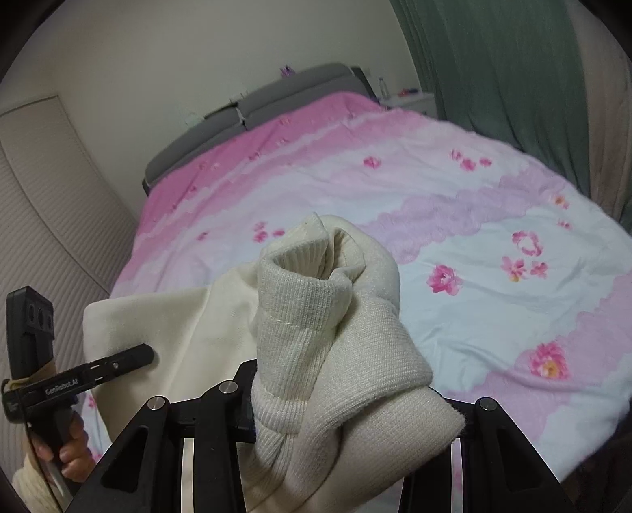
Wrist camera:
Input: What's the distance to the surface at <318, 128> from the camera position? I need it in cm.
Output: 108.5
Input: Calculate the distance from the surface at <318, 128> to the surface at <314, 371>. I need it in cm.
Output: 120.5
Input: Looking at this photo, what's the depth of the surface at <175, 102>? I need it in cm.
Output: 148.7
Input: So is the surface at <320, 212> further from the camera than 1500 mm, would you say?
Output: No.
